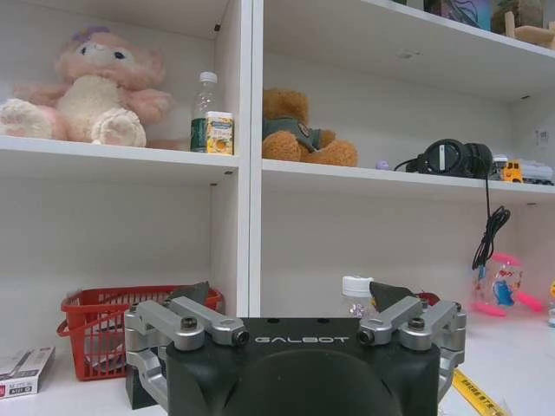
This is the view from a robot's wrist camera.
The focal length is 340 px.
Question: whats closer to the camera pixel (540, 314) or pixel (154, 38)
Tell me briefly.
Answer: Pixel (154, 38) is nearer the lens.

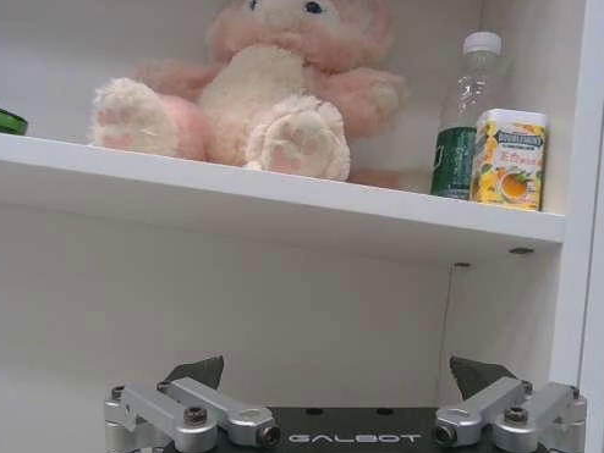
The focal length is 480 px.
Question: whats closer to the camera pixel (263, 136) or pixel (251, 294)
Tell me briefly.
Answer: Pixel (263, 136) is nearer the lens.

